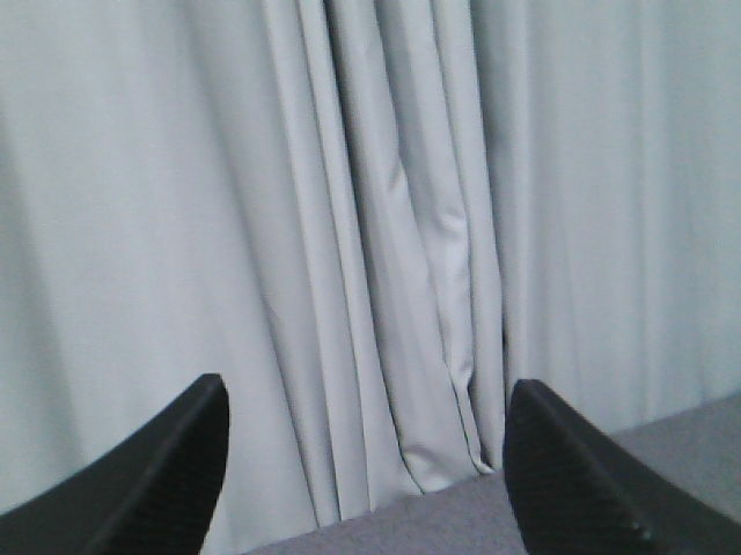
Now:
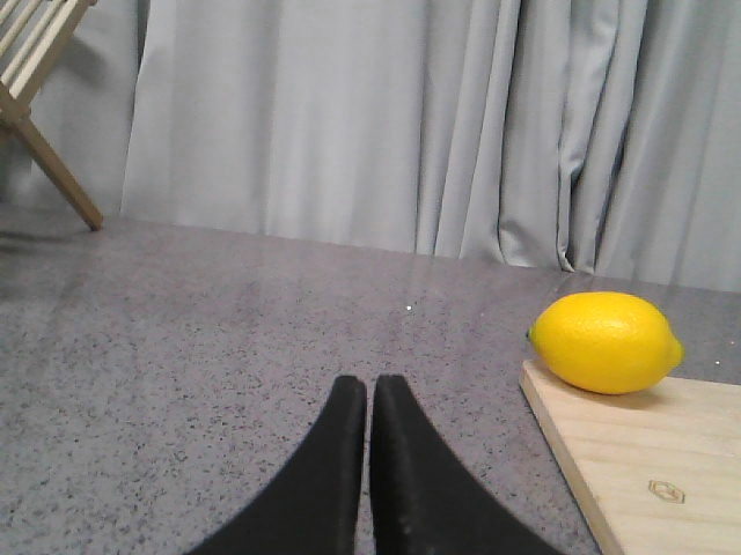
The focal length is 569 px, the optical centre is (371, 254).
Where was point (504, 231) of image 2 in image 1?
[409, 455]
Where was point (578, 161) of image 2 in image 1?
[469, 368]
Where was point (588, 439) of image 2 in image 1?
out of view
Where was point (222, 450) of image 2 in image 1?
out of view
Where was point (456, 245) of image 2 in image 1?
[364, 499]
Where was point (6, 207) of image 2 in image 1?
out of view
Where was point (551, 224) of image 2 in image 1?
[459, 438]
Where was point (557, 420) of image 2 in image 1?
out of view
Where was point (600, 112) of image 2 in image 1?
[475, 311]
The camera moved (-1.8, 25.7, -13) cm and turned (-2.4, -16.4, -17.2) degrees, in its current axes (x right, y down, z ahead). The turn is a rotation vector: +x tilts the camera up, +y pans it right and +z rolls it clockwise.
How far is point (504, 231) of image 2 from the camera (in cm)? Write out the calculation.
Match in image 1: (409, 455)
Lens distortion: small
Without the rotation = (409, 455) rotated by (2.4, 16.4, 17.2) degrees = (514, 464)
Disparity in y = 464 - 231 = 233 px
Pixels from centre = 464 - 254 = 210 px
Depth = (focal length * move down - pixels from centre * move ahead) / disparity = (569 * 25.7 - 210 * (-13)) / 233 = (14623.3 - (-2730)) / 233 = 17353.3 / 233 = 74.5 cm
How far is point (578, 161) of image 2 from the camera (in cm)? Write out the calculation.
Match in image 1: (469, 368)
Lens distortion: small
Without the rotation = (469, 368) rotated by (2.4, 16.4, 17.2) degrees = (607, 404)
Disparity in y = 404 - 161 = 243 px
Pixels from centre = 404 - 254 = 150 px
Depth = (focal length * move down - pixels from centre * move ahead) / disparity = (569 * 25.7 - 150 * (-13)) / 243 = (14623.3 - (-1950)) / 243 = 16573.3 / 243 = 68.2 cm
